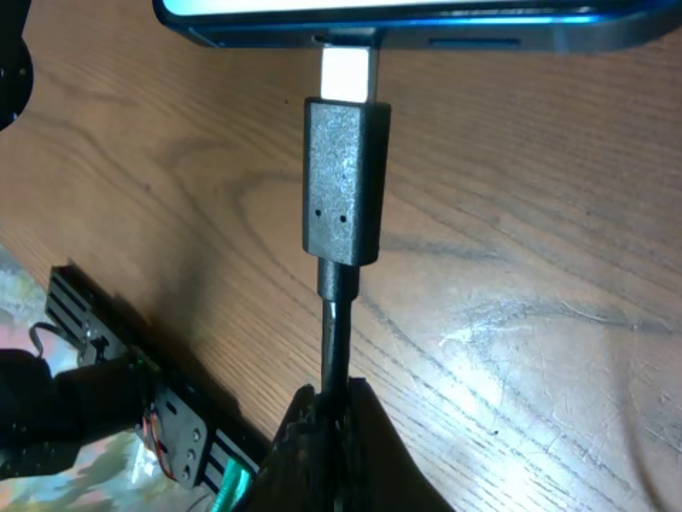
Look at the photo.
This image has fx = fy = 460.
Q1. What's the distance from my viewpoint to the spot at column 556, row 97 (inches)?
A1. 8.8

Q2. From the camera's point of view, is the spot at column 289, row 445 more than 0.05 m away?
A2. Yes.

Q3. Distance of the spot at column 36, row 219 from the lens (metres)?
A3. 0.557

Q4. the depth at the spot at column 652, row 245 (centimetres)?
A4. 20.6

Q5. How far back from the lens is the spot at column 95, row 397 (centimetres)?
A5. 35.0

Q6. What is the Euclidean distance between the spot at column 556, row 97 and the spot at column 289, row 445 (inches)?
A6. 8.5

